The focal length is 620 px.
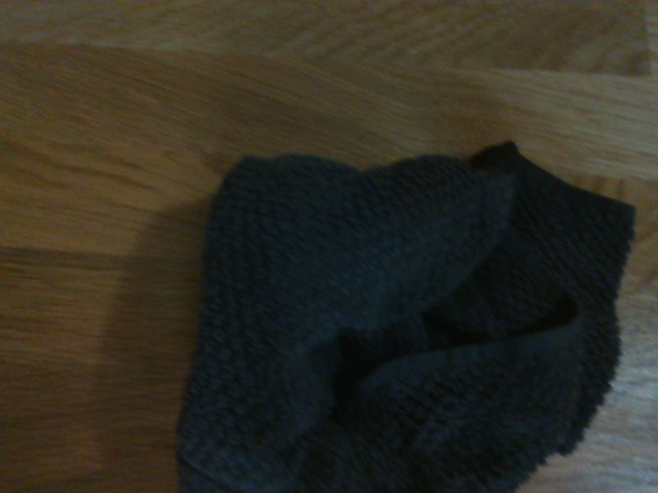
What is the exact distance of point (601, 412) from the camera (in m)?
0.249

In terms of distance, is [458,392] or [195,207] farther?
[195,207]

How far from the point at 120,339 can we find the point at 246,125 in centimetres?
10.7

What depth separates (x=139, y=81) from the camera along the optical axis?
28.8cm

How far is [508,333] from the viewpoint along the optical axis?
0.235 meters

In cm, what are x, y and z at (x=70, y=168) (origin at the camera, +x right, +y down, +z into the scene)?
(-11.5, -3.2, 27.9)

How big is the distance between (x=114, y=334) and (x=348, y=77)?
0.152m

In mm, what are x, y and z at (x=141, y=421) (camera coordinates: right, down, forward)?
(-76, 72, 251)

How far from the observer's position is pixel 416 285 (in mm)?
229

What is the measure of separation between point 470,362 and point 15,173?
0.210 metres

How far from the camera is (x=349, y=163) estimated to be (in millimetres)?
276

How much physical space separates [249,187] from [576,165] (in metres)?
0.145

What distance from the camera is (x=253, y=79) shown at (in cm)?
28.7

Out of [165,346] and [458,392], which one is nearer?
[458,392]

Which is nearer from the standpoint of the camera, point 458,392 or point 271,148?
point 458,392

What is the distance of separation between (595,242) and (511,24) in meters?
0.110

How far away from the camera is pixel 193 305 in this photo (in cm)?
26.4

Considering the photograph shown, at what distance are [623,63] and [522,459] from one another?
18.4cm

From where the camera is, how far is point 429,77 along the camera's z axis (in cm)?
28.6

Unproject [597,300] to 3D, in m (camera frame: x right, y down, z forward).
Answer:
(0.106, 0.024, 0.250)

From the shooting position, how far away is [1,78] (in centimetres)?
28.9
